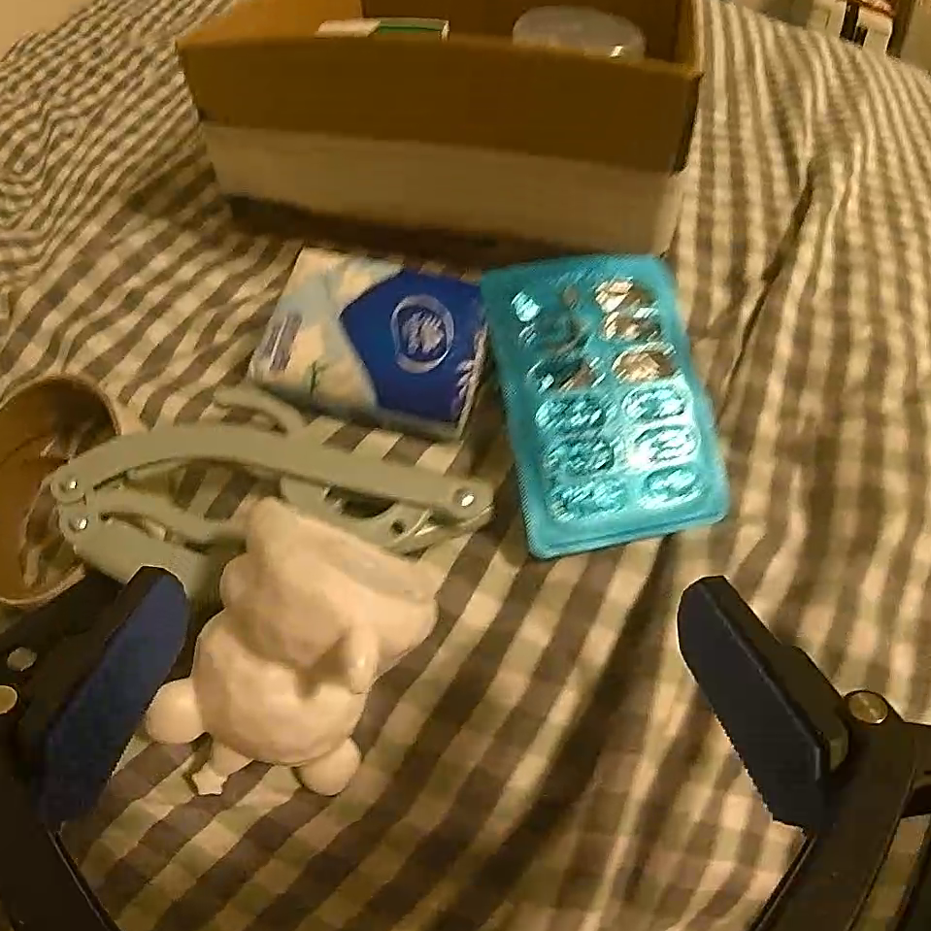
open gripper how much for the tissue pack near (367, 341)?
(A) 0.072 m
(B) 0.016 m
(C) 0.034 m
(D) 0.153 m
A
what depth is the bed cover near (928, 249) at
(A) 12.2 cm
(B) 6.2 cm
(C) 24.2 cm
C
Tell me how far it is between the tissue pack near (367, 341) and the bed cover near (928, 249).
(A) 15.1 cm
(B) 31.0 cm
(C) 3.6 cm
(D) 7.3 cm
B
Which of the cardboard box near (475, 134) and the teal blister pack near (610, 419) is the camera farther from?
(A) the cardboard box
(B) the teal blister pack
A
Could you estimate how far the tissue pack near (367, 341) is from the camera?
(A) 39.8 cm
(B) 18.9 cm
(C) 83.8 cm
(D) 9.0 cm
B
